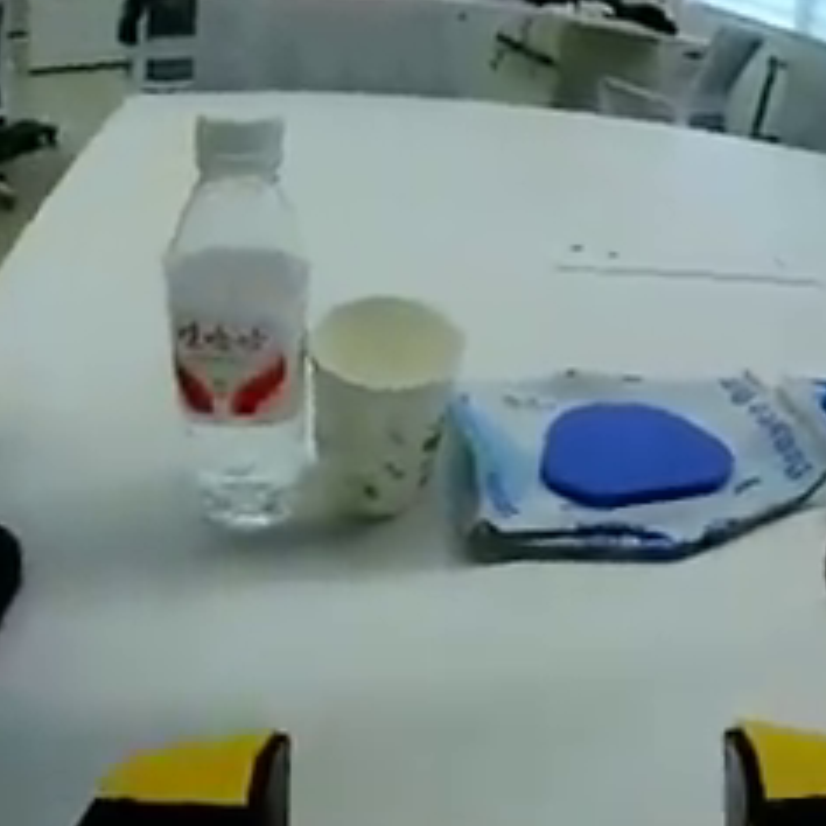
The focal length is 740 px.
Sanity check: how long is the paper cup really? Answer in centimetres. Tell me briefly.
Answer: It's about 9.5 cm long.
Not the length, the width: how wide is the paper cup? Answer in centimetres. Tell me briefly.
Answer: 5.2 cm
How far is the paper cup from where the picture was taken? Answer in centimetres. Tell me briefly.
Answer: Depth: 30.9 cm.
